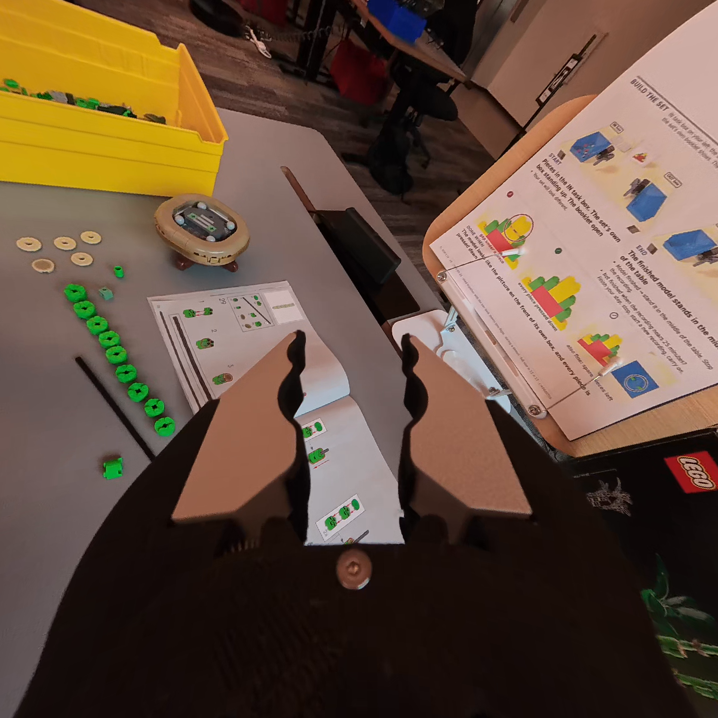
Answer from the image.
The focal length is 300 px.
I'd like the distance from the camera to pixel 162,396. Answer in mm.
301mm
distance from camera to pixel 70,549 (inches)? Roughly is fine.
9in
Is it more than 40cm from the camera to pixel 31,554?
no
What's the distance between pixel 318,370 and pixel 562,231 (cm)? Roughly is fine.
31cm
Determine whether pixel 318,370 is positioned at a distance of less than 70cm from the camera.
yes
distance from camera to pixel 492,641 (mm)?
42mm
